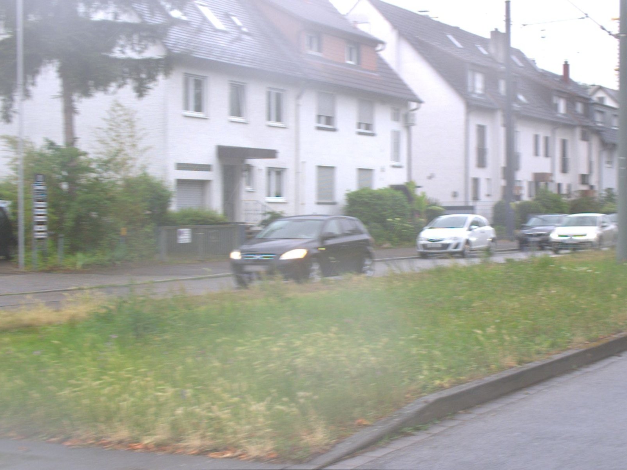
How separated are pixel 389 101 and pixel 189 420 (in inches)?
1970

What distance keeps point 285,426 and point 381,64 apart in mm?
50730

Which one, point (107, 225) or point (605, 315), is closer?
point (605, 315)

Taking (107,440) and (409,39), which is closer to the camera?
(107,440)

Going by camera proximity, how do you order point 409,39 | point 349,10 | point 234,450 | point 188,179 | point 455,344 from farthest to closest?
point 409,39
point 349,10
point 188,179
point 455,344
point 234,450

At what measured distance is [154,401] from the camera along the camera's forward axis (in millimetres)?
8553

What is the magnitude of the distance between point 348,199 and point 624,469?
152ft

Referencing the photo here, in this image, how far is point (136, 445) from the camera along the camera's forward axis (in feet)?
26.7

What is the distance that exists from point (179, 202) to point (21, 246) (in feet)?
19.4

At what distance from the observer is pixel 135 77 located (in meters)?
36.7

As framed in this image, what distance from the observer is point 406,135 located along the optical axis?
59.8 metres

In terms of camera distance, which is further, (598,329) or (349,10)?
(349,10)

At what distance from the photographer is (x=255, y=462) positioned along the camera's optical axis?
769 cm

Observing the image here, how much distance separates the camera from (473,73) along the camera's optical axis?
226 feet

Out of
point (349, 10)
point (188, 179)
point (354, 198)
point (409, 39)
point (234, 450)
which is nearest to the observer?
point (234, 450)

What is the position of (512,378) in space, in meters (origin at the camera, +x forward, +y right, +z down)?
(10.64, 1.58, 1.12)

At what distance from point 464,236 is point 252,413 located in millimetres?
37123

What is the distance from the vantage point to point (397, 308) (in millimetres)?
15408

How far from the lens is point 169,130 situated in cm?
4277

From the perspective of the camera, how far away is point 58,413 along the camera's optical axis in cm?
859

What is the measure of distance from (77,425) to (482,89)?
62.0 m

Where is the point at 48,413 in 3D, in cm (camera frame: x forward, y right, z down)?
(862, -170, 114)

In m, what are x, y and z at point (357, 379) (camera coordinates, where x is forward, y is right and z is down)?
(9.84, 0.32, 1.05)
